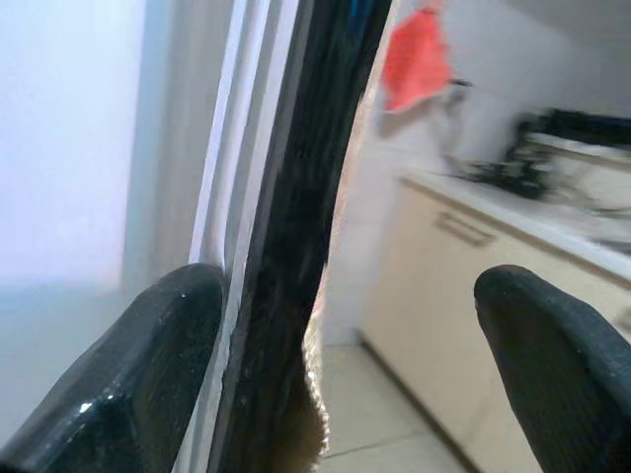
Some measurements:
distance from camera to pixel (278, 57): 0.085 m
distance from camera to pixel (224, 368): 0.100 m
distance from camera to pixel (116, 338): 0.066 m
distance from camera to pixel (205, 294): 0.085 m
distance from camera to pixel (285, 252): 0.091 m
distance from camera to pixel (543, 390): 0.075 m
